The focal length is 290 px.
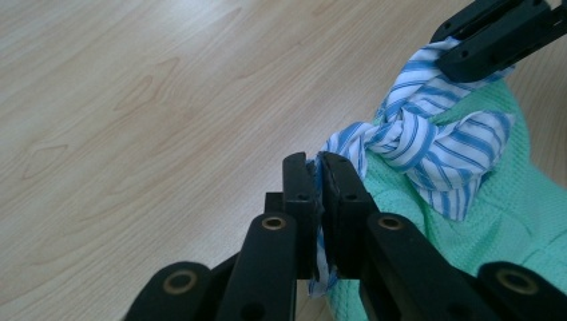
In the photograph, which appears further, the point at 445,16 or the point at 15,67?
the point at 445,16

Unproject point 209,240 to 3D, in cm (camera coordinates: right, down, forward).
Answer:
(-4.4, 4.7, 17.0)

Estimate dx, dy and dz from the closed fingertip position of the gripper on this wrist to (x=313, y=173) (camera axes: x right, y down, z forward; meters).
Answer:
(0.000, -0.003, -0.018)

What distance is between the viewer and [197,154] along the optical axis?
192mm

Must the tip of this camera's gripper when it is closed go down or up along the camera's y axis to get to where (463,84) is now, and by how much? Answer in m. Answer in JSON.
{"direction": "up", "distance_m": 0.040}

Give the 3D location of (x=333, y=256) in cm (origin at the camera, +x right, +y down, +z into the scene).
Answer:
(1.4, 2.6, 7.9)

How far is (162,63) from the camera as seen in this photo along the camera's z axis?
221 millimetres

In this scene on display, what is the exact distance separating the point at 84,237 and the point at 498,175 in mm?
247

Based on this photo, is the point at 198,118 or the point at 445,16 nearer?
the point at 198,118

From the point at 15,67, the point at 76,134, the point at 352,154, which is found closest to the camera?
the point at 352,154

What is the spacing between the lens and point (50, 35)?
229mm

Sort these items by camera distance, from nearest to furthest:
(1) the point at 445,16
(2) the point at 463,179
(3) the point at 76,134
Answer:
(2) the point at 463,179, (3) the point at 76,134, (1) the point at 445,16

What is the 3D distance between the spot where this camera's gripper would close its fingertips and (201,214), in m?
0.090

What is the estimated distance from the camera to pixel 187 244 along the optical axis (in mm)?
169

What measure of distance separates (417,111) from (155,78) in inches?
7.18

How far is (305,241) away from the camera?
78 millimetres

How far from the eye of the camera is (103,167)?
0.187 metres

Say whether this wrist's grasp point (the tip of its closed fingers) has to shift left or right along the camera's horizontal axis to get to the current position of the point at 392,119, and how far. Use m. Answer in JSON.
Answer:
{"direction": "right", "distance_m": 0.030}

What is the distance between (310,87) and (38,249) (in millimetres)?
199

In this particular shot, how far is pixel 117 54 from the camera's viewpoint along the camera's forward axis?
0.224m

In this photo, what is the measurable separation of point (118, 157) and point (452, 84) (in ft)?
0.639

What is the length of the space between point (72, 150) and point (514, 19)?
24.6cm

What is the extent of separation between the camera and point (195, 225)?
0.570ft

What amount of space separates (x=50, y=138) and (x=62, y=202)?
0.049 meters

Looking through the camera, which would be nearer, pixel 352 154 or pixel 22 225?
pixel 352 154

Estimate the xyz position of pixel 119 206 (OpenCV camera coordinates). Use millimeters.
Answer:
(-100, 28, 177)

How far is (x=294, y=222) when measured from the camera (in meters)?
0.072
